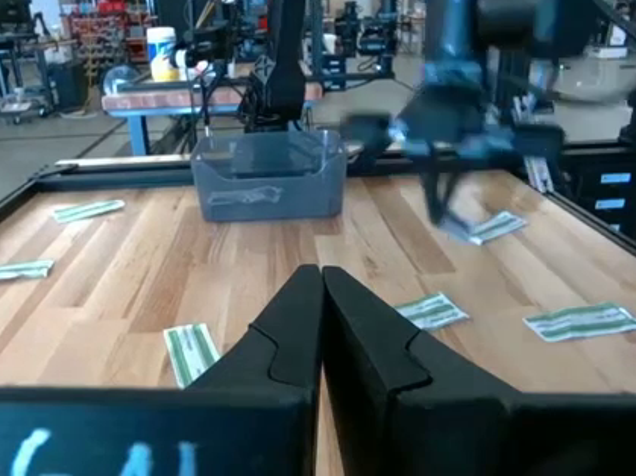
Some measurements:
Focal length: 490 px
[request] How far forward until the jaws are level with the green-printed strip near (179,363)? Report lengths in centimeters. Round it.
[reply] 22
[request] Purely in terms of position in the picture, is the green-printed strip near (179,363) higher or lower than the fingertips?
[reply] lower
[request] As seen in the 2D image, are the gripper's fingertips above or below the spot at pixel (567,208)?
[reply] below
